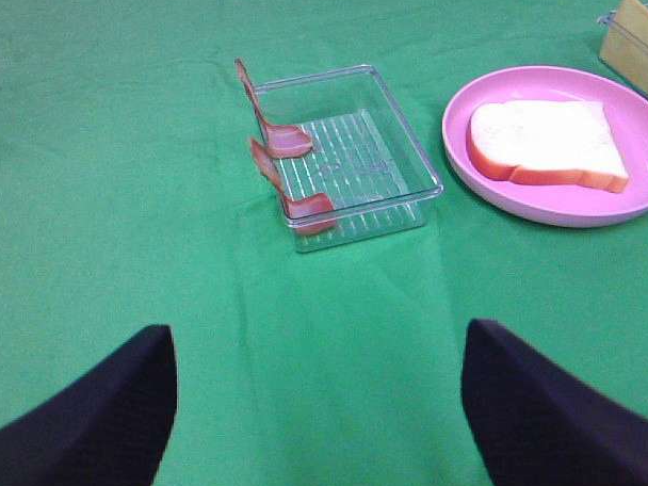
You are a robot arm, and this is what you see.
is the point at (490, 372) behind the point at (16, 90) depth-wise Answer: nope
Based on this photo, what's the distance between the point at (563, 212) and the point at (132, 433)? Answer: Roughly 41.3 cm.
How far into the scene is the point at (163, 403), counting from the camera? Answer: 11.2 cm.
